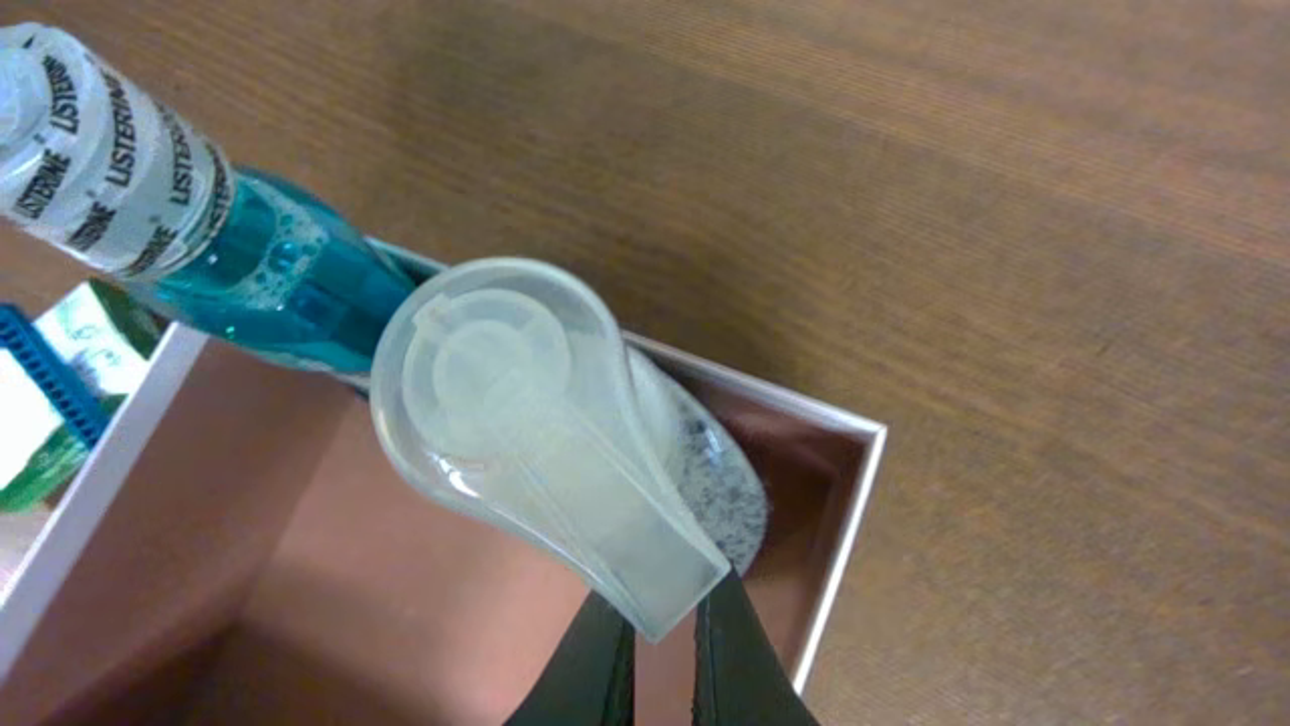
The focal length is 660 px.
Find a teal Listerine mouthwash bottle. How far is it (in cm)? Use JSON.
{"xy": [230, 251], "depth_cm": 12.9}
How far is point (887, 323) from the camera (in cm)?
25.2
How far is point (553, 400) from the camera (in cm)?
8.5
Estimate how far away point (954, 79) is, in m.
0.280
